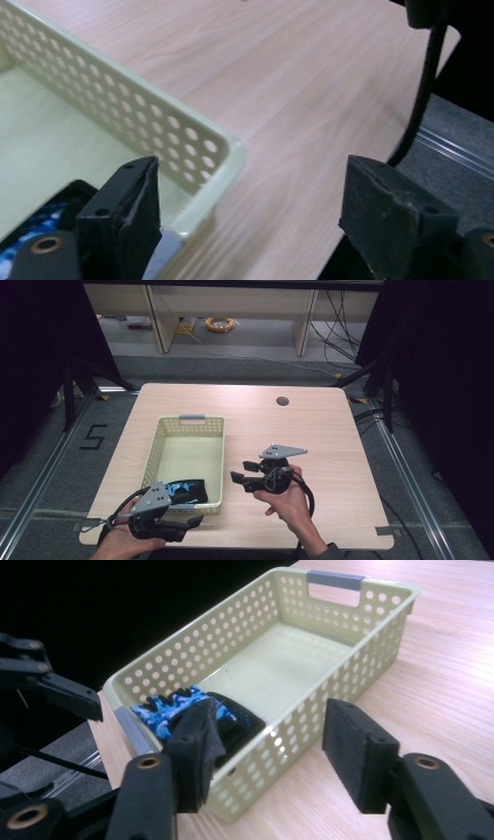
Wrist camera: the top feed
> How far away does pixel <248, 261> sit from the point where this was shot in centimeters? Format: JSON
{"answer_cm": 22}
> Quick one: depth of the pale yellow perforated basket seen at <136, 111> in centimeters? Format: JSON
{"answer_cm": 22}
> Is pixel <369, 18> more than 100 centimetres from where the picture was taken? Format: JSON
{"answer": false}
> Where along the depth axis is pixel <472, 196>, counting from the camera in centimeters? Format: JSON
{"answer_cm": 111}
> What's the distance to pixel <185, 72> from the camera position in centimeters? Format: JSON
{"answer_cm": 34}
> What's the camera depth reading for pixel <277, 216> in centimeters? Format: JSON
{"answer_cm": 25}
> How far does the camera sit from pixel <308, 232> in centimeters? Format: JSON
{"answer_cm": 24}
